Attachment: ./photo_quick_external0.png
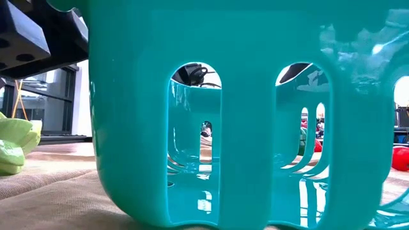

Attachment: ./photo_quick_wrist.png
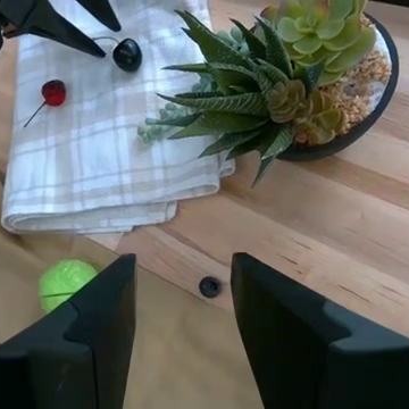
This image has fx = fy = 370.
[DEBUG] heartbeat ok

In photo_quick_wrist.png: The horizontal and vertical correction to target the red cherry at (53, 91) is 3.9 inches to the left and 1.4 inches up.
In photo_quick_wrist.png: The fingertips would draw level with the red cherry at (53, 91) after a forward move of 10.1 inches.
